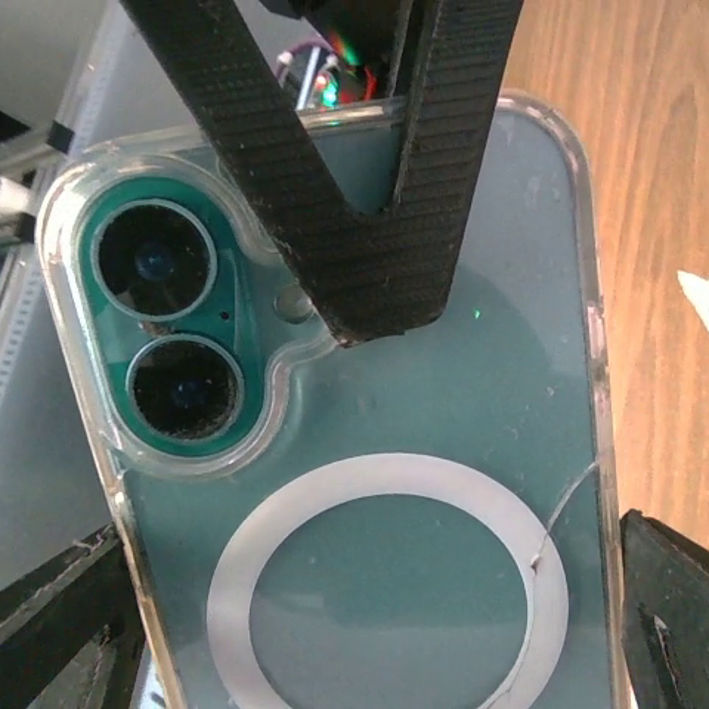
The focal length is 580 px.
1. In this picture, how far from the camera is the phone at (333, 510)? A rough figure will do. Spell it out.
Eight centimetres
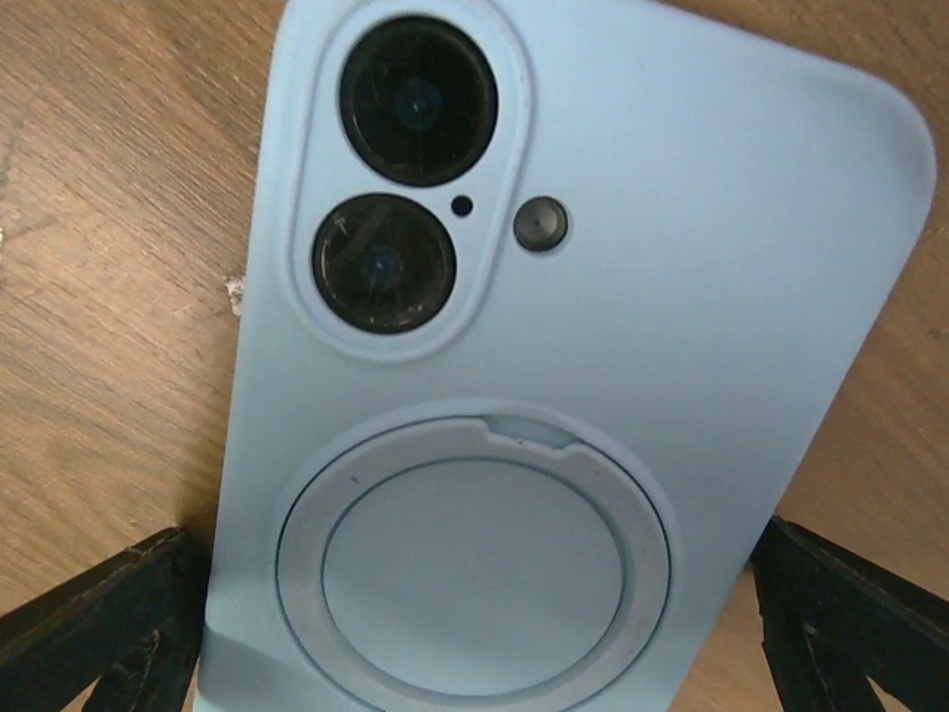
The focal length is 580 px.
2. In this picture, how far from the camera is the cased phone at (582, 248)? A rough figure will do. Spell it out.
Seven centimetres
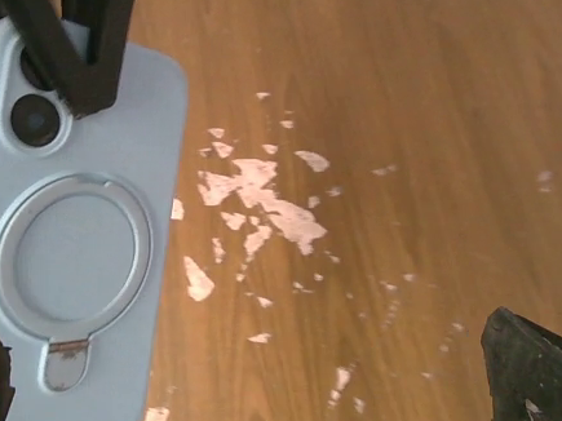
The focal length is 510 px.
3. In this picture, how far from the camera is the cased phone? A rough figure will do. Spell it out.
Sixteen centimetres
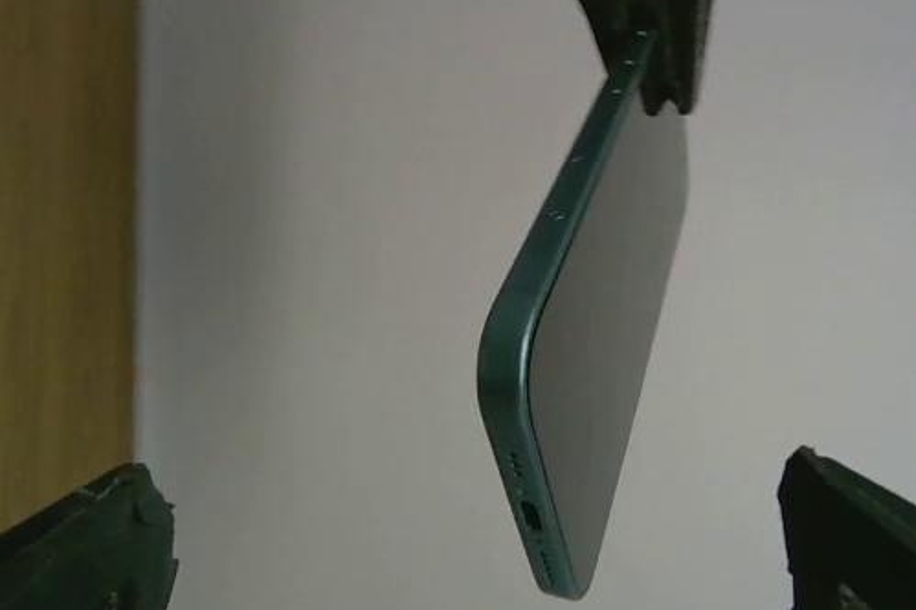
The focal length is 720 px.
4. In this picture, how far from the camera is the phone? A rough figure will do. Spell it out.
Twelve centimetres
